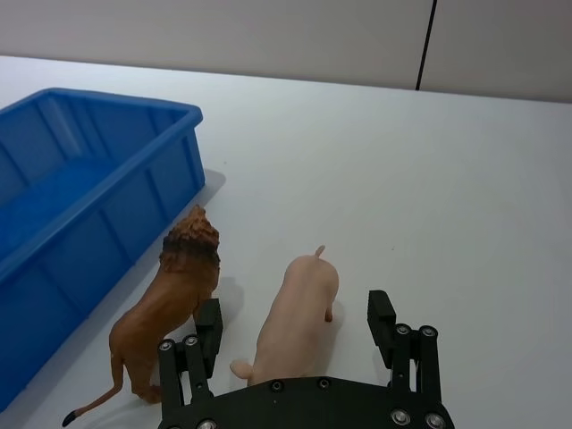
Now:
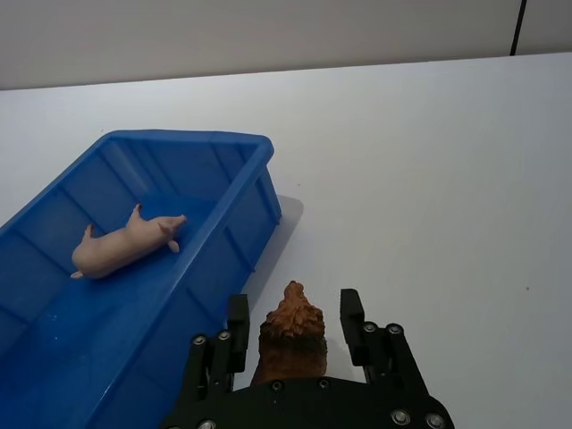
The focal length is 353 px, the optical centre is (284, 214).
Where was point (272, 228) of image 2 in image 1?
[194, 192]
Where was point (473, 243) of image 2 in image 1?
[359, 215]
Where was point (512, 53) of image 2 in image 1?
[417, 88]
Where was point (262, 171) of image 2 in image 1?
[189, 132]
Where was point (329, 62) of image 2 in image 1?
[270, 72]
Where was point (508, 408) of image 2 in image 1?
[361, 328]
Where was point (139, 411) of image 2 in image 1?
[39, 311]
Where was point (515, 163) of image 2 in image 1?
[402, 163]
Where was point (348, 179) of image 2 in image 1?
[268, 162]
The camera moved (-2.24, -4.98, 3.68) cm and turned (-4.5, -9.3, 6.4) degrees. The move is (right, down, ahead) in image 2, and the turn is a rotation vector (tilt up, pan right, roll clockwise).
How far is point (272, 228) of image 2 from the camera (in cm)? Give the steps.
Match in image 1: (194, 192)
Lens distortion: small
With the camera's turn undone = (194, 192) rotated by (4.5, 9.3, -6.4) degrees = (249, 172)
Parallax in y = 172 - 228 = -56 px
Pixels from centre = 172 - 214 = -42 px
Depth = (focal length × move down - pixels from centre × move ahead) / parallax = (353 × (-4.98) - (-42) × 3.68) / (-56) = (-1757.94 - (-154.56)) / (-56) = -1603.38 / (-56) = 28.6 cm
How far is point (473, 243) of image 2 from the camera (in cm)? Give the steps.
Match in image 1: (359, 215)
Lens distortion: small
With the camera's turn undone = (359, 215) rotated by (4.5, 9.3, -6.4) degrees = (420, 174)
Parallax in y = 174 - 243 = -69 px
Pixels from centre = 174 - 214 = -40 px
Depth = (focal length × move down - pixels from centre × move ahead) / parallax = (353 × (-4.98) - (-40) × 3.68) / (-69) = (-1757.94 - (-147.2)) / (-69) = -1610.74 / (-69) = 23.3 cm
